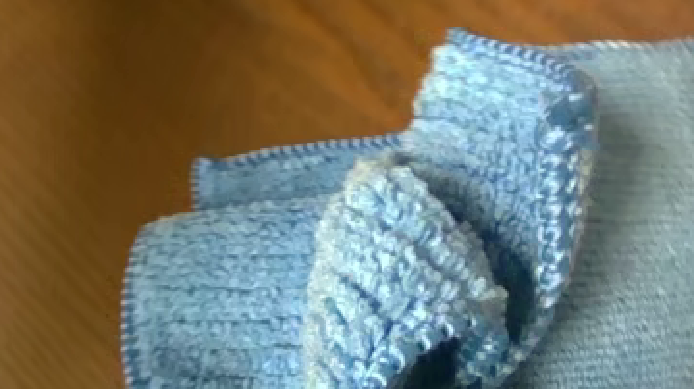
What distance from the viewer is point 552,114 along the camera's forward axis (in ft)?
0.365

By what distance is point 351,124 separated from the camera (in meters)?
0.184

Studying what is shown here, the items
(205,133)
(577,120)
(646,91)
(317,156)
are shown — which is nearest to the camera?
(577,120)

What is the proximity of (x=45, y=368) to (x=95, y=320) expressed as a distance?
0.019 m

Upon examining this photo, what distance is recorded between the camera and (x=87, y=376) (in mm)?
167

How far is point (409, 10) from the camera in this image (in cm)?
19.5

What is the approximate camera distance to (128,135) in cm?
19.2

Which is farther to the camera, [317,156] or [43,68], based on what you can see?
[43,68]

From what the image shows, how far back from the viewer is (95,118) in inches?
7.71

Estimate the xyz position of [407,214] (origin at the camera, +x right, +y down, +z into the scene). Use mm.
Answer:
(10, 3, 99)

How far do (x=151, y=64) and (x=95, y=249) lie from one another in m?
0.061

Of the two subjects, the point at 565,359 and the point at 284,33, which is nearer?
the point at 565,359

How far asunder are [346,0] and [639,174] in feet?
0.361

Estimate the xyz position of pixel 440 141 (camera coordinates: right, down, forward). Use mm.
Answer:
(18, -10, 120)

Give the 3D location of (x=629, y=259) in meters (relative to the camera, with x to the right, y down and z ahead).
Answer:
(0.054, 0.012, 0.118)

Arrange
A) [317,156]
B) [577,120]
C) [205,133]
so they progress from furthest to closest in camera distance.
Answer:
1. [205,133]
2. [317,156]
3. [577,120]

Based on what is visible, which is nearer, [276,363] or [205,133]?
[276,363]

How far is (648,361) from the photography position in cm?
11.0

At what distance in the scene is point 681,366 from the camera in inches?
4.33

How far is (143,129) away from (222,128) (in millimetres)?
25

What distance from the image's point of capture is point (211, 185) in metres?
0.164
